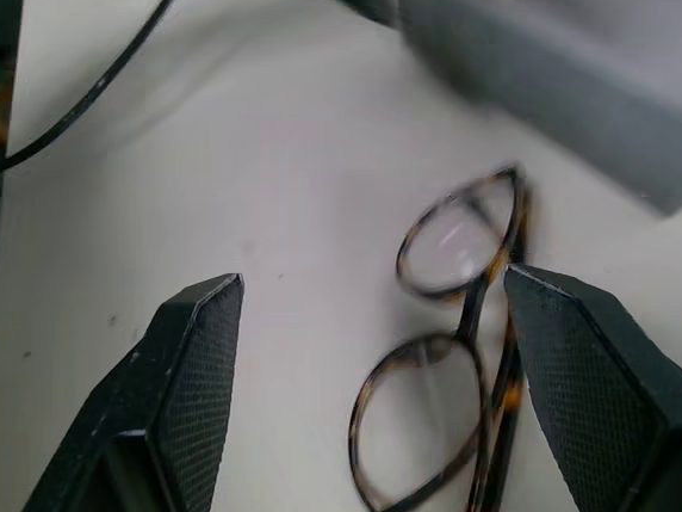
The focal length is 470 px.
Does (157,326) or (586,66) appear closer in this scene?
(157,326)

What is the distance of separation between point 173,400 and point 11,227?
225 mm

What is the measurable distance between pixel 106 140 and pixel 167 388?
0.23m

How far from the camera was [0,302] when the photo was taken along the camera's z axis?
204 mm

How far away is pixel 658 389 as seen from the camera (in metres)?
0.06

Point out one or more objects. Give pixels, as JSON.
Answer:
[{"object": "glasses", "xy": [445, 362]}]

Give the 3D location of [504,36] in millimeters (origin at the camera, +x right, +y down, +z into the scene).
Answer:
(63, -85, 181)

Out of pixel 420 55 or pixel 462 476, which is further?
pixel 420 55

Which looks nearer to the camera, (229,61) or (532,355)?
(532,355)

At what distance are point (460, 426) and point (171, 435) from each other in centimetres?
9.3

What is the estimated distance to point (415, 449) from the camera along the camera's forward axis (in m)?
0.13

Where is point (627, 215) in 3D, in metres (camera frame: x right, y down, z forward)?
(0.095, -0.014, 0.157)

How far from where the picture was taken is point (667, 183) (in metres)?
0.15

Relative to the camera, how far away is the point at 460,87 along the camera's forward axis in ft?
0.69

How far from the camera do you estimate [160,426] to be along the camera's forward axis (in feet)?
0.19

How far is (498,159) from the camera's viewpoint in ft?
0.60

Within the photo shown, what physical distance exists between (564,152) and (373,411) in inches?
4.69

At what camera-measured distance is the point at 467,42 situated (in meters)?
0.20
